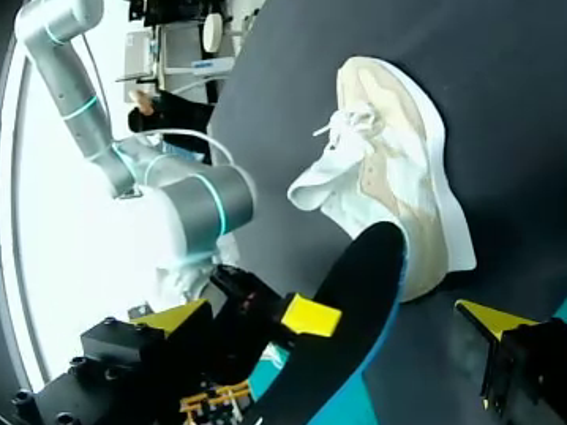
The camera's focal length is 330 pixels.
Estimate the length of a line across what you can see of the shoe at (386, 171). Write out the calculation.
Physical size ≈ 20.1 cm
Edge pixels: (330, 122), (473, 248)
Size in the image = √((473 - 330)² + (248 - 122)²) = 191 px
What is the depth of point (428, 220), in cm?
30.7
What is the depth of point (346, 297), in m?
0.242
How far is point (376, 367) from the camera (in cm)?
50.5
